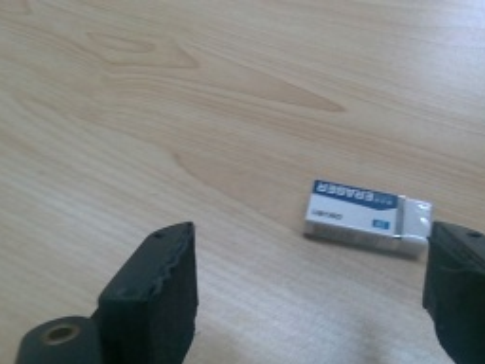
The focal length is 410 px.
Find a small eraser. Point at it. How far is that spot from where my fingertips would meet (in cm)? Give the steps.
Where the fingertips would meet: at (308, 251), depth ≈ 11.2 cm
Small eraser: at (360, 217), depth ≈ 14.2 cm
Ahead = object depth - fingertip depth = 14.2 - 11.2 = 3.0 cm
Right of the fingertips ≈ 2.0 cm
Down from the fingertips ≈ -1.0 cm
Total distance = √(ahead² + right² + down²) = √(3.0² + 2.0² + (-1.0)²) = 3.7 cm
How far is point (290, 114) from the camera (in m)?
0.178
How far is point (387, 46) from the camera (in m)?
0.197
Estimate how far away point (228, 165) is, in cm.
16.6
